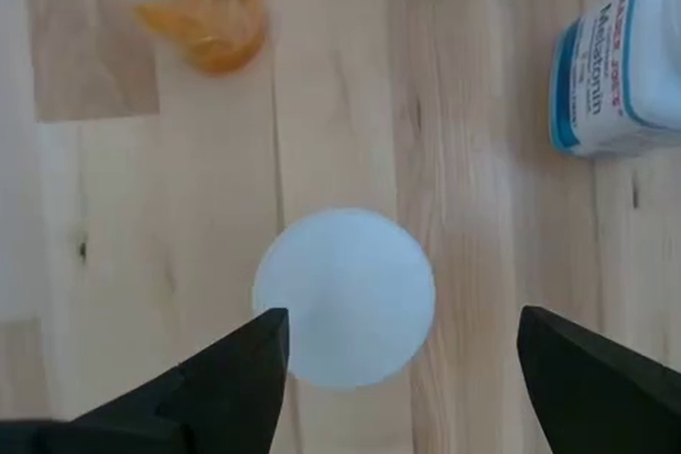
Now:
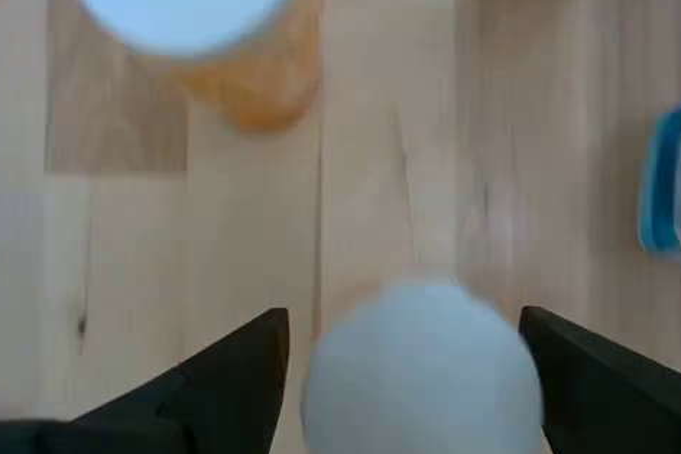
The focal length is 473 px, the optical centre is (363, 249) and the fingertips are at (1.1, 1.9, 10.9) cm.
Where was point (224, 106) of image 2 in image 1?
[185, 47]
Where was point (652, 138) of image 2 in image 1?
[556, 48]
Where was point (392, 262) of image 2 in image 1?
[341, 180]
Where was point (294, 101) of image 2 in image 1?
[245, 39]
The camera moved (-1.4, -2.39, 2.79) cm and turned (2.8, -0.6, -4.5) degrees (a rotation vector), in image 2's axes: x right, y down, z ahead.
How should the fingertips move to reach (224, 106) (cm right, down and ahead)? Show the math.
In image 1: (185, 47)
Lens distortion: small
With the camera's turn undone = (185, 47) rotated by (-2.8, 0.6, 4.5) degrees = (209, 62)
Disparity in y = 62 − 106 = -44 px
Pixels from centre = 62 − 249 = -187 px
Depth = (focal length × move down − pixels from centre × move ahead) / disparity = (473 × (-2.39) − (-187) × 2.79) / (-44) = (-1130.47 − (-521.73)) / (-44) = -608.74 / (-44) = 13.8 cm
Right of the camera = (x − centre x) × depth / focal length = (224 − 363) × 13.8 / 473 = -4.1 cm
Down from the camera = (y − centre y) × depth / focal length = (106 − 249) × 13.8 / 473 = -4.2 cm
From the fingertips = (right, down, depth) − fingertips = (-4.1, -4.2, 13.8) − (1.1, 1.9, 10.9) = (-5.2, -6.1, 2.9) cm
Would the fingertips close on that exact spot? no
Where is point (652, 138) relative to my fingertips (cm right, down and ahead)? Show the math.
In image 1: (556, 48)
Lens distortion: small
With the camera's turn undone = (556, 48) rotated by (-2.8, 0.6, 4.5) degrees = (572, 89)
Disparity in x = 572 − 652 = -80 px
Pixels from centre = 572 − 363 = 209 px
Depth = (focal length × move right − pixels from centre × move ahead) / disparity = (473 × (-1.4) − 209 × 2.79) / (-80) = (-662.2 − 583.11) / (-80) = -1245.31 / (-80) = 15.6 cm
Right of the camera = (x − centre x) × depth / focal length = (652 − 363) × 15.6 / 473 = 9.5 cm
Down from the camera = (y − centre y) × depth / focal length = (138 − 249) × 15.6 / 473 = -3.7 cm
From the fingertips = (right, down, depth) − fingertips = (9.5, -3.7, 15.6) − (1.1, 1.9, 10.9) = (8.4, -5.6, 4.7) cm
Would the fingertips close on that exact spot? no
